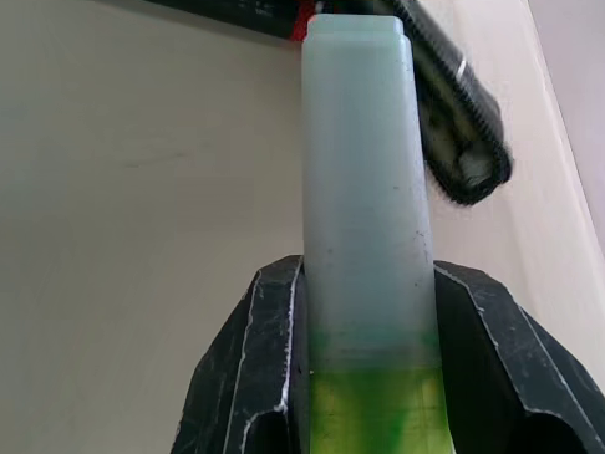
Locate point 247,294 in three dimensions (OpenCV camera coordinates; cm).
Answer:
(-0.9, 1.1, 7.9)

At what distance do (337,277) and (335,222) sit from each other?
1.0cm

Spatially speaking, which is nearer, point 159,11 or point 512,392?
point 512,392

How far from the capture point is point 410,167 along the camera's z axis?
0.302 ft

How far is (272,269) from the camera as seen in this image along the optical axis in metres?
0.087

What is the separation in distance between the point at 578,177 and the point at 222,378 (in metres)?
0.223

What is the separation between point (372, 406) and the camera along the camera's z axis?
0.079 metres

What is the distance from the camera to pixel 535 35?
24.5cm

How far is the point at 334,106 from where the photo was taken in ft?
0.311

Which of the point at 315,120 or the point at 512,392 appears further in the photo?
the point at 315,120

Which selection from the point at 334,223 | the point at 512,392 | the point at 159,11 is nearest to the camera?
the point at 512,392

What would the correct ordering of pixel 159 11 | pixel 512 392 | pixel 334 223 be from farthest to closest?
pixel 159 11 → pixel 334 223 → pixel 512 392

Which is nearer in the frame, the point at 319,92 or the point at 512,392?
the point at 512,392

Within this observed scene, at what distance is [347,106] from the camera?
0.094 meters

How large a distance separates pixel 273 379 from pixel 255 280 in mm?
25

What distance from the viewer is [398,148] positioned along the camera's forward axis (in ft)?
0.304

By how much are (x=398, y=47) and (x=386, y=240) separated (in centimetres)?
4.1

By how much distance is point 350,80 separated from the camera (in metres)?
0.096

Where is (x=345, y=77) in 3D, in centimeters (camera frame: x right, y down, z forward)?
(0.9, -2.9, 9.6)

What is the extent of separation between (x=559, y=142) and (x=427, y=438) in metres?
0.201

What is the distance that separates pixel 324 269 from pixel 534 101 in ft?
0.646

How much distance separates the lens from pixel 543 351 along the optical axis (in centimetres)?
6.3

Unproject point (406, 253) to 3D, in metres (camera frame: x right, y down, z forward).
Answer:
(0.018, 0.005, 0.086)
